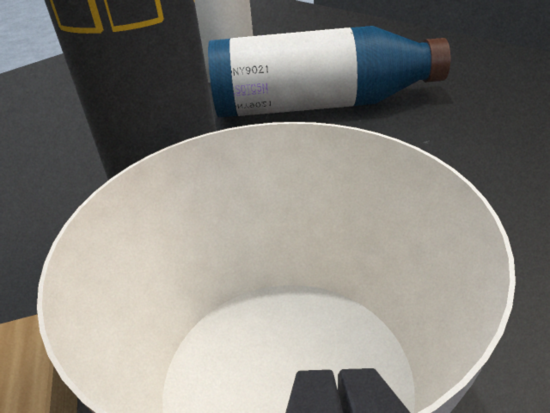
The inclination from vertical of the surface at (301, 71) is 23 deg.
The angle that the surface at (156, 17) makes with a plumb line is 0 deg.
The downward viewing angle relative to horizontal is 38 deg.
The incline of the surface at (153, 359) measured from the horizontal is 76 deg.
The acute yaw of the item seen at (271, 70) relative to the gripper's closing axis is 1 deg.
